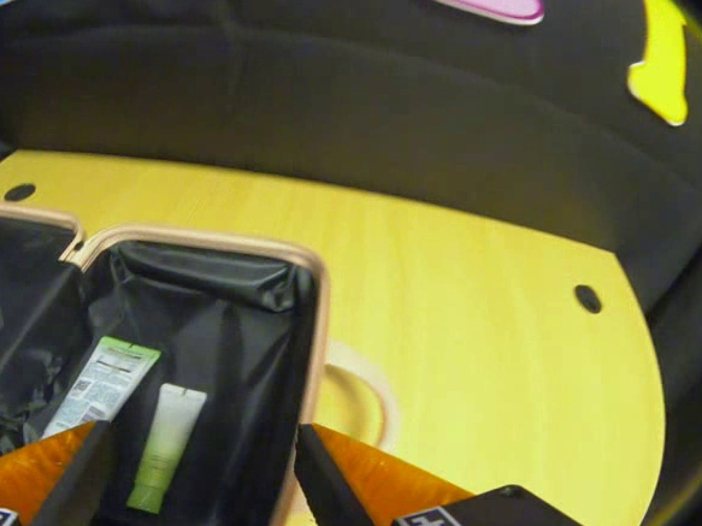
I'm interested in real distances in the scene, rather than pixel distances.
measured distance the spot at pixel (317, 296) to the spot at pixel (285, 459): 15.0 centimetres
the spot at pixel (141, 460) distance from viewpoint: 21.6 centimetres
the spot at pixel (70, 88) depth from viewpoint: 36.1 centimetres
camera-nearest of the spot at pixel (285, 459) and the spot at pixel (255, 117): the spot at pixel (285, 459)
range offset the spot at pixel (260, 163) behind the spot at pixel (317, 296): 19.2 centimetres
the spot at pixel (393, 520) depth (from camera): 7.8 centimetres
distance the spot at pixel (393, 520) to the spot at pixel (70, 88): 57.7 centimetres
the spot at pixel (141, 460) → the spot at pixel (260, 163) length: 43.7 centimetres
